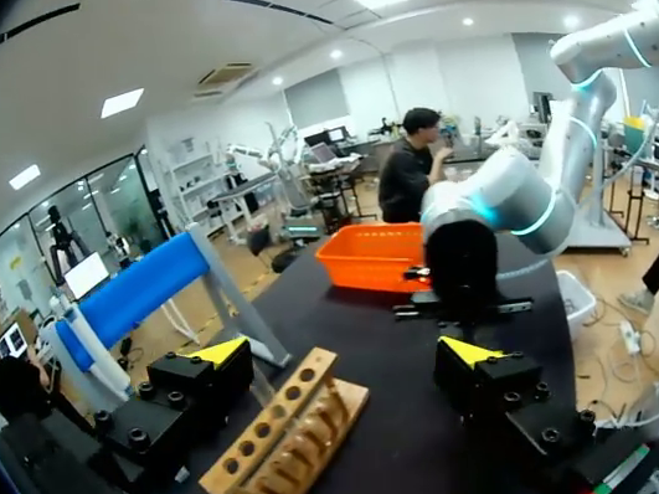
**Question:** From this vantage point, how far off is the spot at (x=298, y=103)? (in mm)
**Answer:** 5626mm

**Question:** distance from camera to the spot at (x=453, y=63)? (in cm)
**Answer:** 358.9cm

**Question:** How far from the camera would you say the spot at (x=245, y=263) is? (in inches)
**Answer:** 115.9in

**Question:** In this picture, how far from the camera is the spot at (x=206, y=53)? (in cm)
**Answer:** 233.9cm

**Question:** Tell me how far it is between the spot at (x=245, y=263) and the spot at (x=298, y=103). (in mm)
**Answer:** 4509mm

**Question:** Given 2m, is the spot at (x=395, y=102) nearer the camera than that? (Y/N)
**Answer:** N

